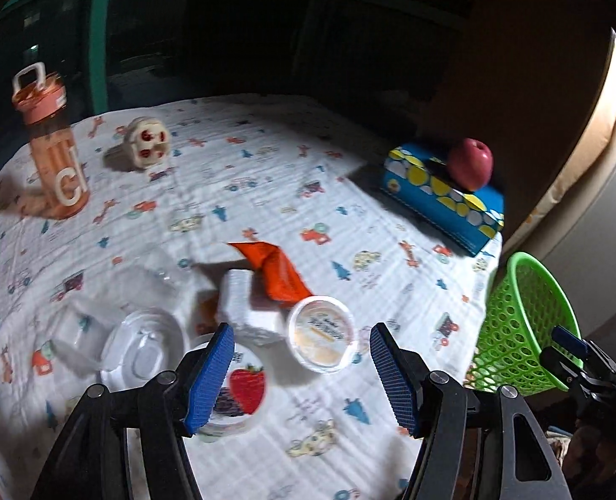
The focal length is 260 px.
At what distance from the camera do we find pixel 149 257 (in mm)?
259

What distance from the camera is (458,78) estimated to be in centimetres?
37.0

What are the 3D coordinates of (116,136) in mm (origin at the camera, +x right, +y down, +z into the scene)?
(-402, -248, 401)

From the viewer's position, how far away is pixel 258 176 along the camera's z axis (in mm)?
402

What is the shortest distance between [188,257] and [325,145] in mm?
390

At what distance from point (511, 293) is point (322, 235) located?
0.291 meters

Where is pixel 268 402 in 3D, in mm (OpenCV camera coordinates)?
(-34, 131, 194)

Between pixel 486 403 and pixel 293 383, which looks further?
pixel 293 383

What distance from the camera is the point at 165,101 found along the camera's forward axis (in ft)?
1.598

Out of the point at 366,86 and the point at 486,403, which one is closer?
the point at 486,403

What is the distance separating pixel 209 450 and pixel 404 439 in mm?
177

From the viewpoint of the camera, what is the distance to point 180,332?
18.5 cm

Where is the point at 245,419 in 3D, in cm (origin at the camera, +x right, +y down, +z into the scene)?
(-4.8, 13.1, 16.6)

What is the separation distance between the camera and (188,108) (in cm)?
51.8

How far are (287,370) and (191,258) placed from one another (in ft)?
0.529

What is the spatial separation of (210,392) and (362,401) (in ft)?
0.590

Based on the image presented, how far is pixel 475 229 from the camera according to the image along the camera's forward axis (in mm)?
360

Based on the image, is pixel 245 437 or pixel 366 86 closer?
pixel 245 437

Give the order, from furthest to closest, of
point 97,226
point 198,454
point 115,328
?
1. point 97,226
2. point 115,328
3. point 198,454

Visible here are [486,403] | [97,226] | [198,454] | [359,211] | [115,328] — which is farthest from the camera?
[359,211]

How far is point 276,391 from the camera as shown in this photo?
203mm

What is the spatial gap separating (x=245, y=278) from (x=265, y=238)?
102 mm

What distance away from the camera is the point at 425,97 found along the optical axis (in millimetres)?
541
